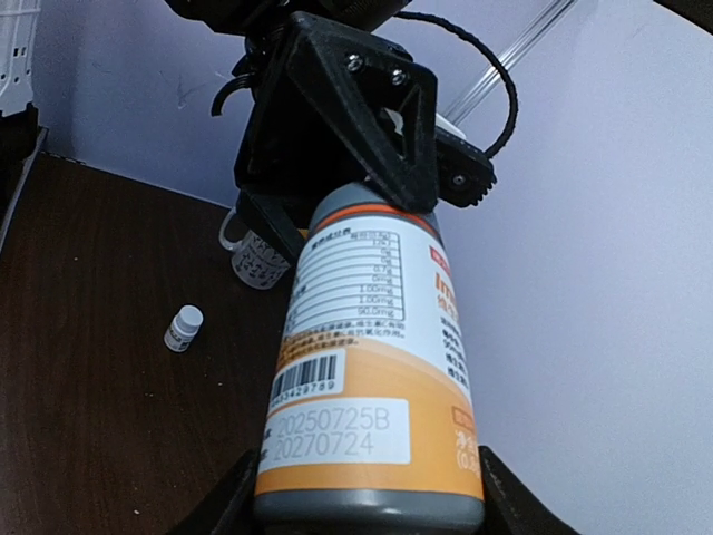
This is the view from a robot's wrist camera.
In this image, the depth of the spot at pixel 247,468 is roughly 79 millimetres.
The distance from the camera to the spot at pixel 676,317 exceeds that to the spot at pixel 420,263 by 358 millimetres.
The range from the camera to the spot at pixel 635,404 is 471 millimetres.
Between the spot at pixel 166,241 and the spot at pixel 232,224, the one more in the foreground is the spot at pixel 166,241.
